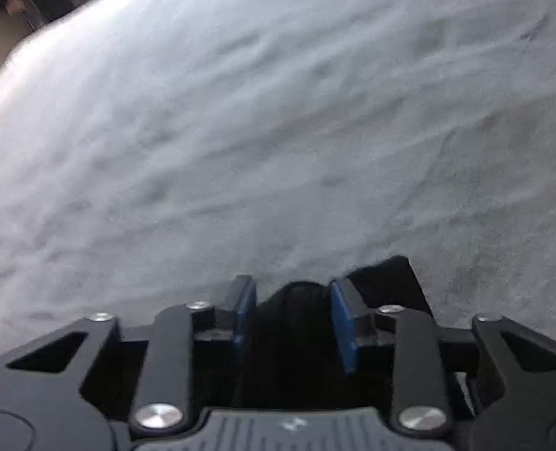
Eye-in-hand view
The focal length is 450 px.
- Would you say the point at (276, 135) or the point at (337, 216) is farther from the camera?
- the point at (276, 135)
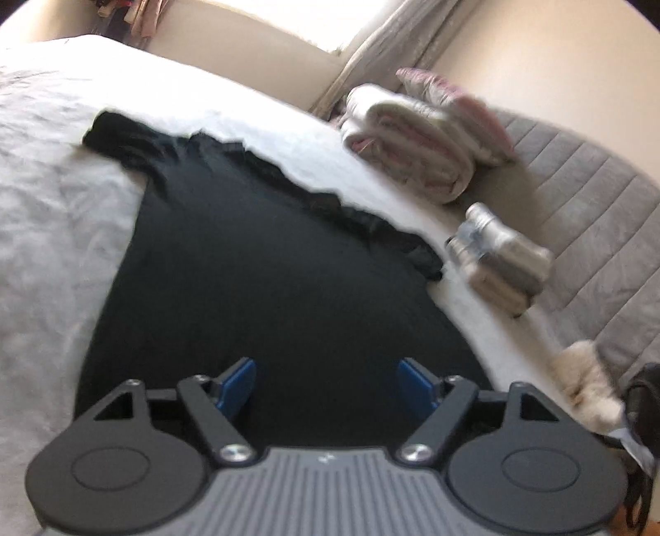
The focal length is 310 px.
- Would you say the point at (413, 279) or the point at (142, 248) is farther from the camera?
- the point at (413, 279)
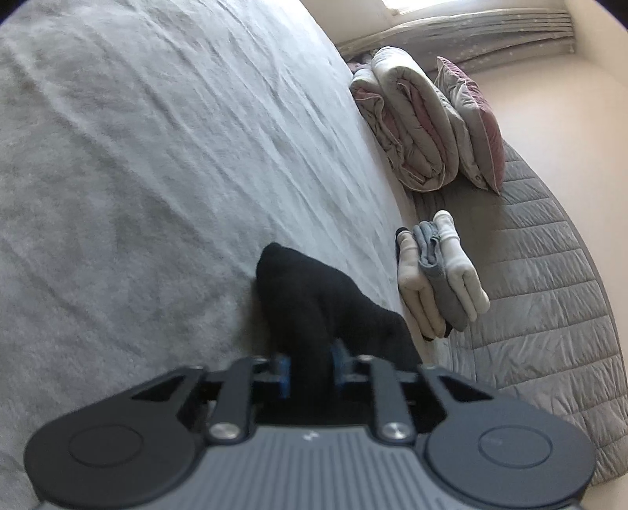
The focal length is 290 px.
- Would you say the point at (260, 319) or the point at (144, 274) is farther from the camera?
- the point at (260, 319)
